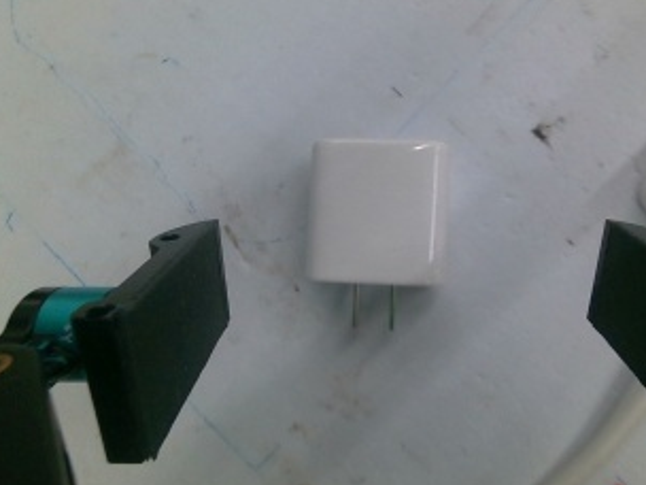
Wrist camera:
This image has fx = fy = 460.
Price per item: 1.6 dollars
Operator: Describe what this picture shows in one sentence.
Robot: A white power adapter lies on a scuffed, pale surface between two black gripper jaws, with part of a white cable-like object at the lower right.
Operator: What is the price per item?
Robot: 1.6 dollars
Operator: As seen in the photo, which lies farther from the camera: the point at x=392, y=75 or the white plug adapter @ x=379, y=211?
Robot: the point at x=392, y=75
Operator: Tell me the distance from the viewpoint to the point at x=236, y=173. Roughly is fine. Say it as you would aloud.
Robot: nineteen centimetres
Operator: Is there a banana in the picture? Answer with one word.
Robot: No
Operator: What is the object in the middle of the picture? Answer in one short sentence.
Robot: It is a white cube-shaped plug adapter with two metal prongs.
